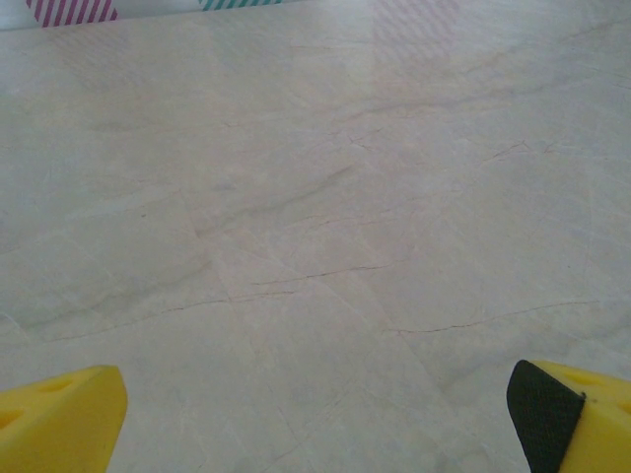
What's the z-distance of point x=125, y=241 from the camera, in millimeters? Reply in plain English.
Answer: Point x=125, y=241 lies at roughly 207 millimeters from the camera.
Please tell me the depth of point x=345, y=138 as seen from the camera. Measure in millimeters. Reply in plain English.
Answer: From the viewpoint of this photo, point x=345, y=138 is 241 millimeters away.
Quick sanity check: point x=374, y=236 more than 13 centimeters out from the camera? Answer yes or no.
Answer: Yes.
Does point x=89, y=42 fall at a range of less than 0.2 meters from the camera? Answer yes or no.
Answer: No.
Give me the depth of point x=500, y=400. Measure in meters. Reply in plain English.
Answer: Along the camera's viewing axis, point x=500, y=400 is 0.141 meters out.
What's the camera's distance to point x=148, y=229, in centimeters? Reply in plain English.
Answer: Looking through the camera, point x=148, y=229 is about 21.0 centimeters away.
